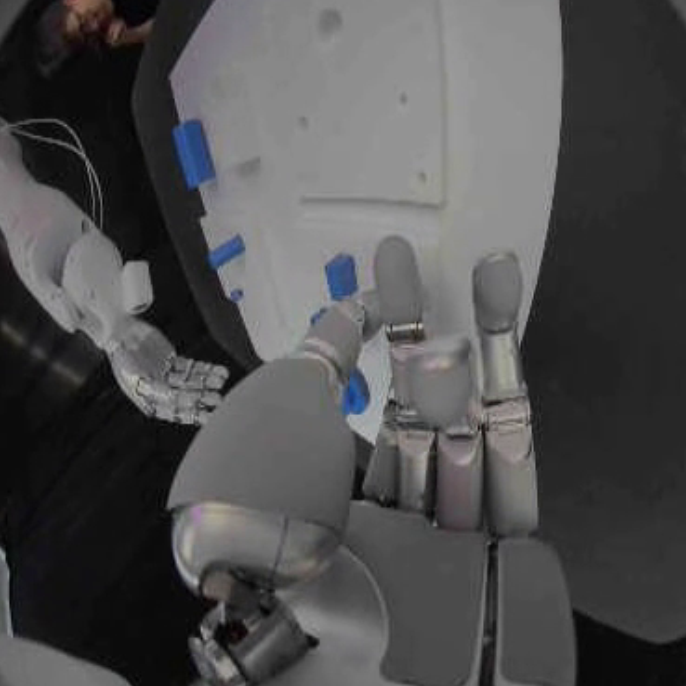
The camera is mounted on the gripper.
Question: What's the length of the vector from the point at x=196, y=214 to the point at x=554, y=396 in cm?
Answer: 47.9

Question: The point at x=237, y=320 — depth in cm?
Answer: 45.0

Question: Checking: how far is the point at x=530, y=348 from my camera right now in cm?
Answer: 11.9

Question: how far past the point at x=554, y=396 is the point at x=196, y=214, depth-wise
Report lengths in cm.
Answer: 24.3

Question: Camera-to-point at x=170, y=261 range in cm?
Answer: 68.6

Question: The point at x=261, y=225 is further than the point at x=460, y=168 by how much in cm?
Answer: 13.2

